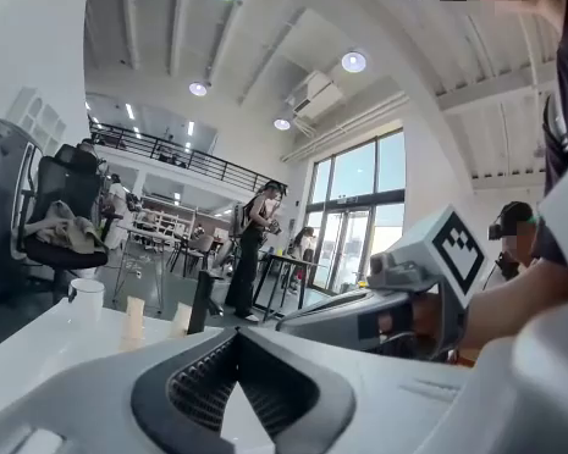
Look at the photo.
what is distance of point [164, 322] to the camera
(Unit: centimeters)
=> ~36.4 cm
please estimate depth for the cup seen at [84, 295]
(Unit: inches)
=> ~8.1 in
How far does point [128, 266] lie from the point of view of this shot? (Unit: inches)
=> ~79.9 in
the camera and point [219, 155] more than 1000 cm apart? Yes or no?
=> no
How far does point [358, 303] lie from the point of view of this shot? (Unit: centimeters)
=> ~13.9 cm
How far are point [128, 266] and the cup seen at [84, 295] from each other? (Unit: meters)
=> ~2.634 m
